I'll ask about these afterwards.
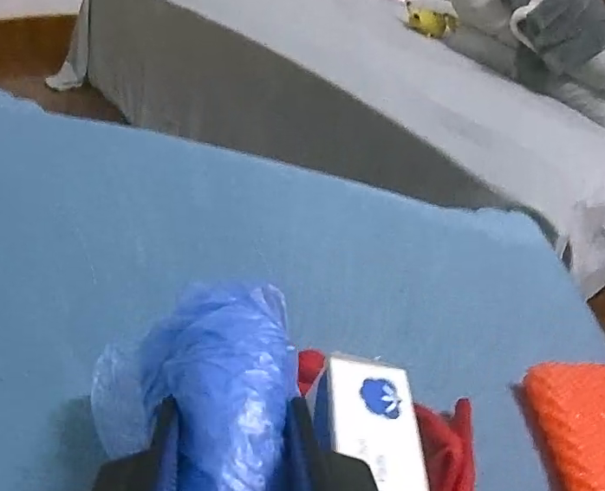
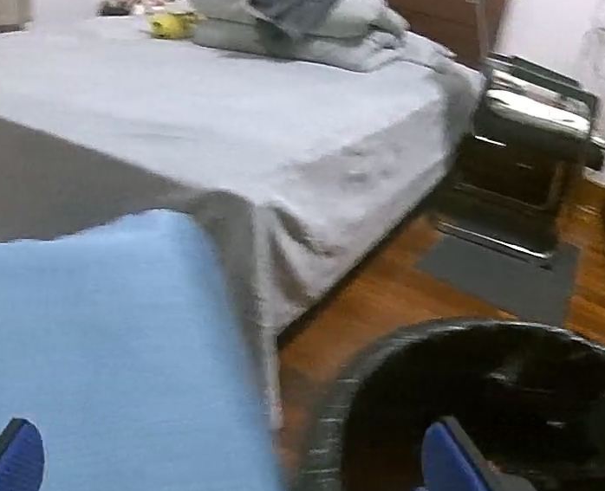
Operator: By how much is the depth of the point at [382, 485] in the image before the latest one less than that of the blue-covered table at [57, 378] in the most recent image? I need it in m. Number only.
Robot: 0.16
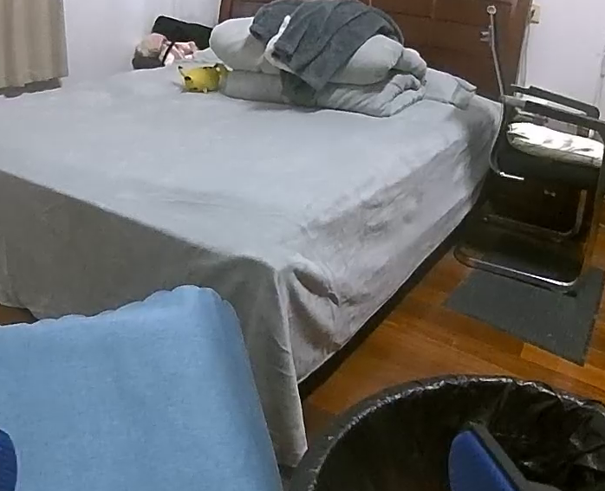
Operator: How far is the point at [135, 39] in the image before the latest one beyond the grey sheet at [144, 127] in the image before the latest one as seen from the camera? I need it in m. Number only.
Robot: 0.97
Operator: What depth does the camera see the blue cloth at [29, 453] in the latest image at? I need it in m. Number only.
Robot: 0.37
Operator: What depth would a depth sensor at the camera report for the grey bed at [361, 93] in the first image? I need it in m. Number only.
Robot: 0.96
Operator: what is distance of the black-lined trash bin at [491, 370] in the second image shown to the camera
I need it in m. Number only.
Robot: 0.42
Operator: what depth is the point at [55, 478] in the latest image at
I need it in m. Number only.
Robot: 0.35
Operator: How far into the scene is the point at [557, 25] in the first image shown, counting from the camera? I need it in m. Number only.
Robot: 1.47
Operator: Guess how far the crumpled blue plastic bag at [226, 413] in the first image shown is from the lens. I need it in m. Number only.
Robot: 0.10
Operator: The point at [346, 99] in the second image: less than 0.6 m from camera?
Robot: No.
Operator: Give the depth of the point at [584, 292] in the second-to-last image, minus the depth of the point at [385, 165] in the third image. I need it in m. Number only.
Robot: 0.35
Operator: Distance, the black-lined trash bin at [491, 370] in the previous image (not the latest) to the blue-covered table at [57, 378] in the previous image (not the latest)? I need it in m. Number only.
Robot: 0.33
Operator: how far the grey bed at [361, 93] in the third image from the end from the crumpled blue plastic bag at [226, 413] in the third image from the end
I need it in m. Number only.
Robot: 0.92
